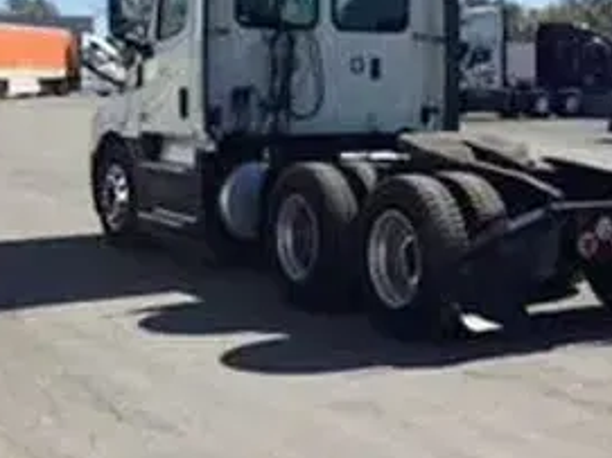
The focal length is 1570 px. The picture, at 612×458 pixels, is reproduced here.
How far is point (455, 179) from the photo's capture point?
10.0 metres

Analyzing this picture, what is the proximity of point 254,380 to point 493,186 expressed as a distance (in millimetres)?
2422

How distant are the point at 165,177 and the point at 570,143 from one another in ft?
73.8

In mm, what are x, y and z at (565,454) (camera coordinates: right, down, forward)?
(1162, 1010, 7018)

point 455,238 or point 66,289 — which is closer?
point 455,238

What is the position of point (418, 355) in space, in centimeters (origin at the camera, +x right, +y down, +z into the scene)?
(68, 75, 939)

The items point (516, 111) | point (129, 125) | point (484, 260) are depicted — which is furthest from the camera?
point (516, 111)

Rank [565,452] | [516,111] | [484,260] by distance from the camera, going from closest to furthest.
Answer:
[565,452]
[484,260]
[516,111]

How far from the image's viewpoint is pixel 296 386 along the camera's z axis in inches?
337

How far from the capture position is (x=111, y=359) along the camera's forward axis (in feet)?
30.7

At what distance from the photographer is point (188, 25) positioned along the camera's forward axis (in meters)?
13.2

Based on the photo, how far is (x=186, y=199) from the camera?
43.9ft

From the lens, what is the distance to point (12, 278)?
12927 mm

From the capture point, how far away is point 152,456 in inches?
279

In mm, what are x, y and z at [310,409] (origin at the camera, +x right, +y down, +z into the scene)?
(26, 909, 7999)

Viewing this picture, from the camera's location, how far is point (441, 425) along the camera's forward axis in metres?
7.62

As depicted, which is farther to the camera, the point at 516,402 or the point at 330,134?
the point at 330,134

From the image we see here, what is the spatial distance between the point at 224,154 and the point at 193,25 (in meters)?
1.11

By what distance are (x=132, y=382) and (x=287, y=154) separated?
4.75m

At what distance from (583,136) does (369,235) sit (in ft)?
94.0

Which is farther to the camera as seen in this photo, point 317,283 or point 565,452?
point 317,283

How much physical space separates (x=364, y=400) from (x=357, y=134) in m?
5.71

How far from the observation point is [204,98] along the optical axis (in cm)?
1307
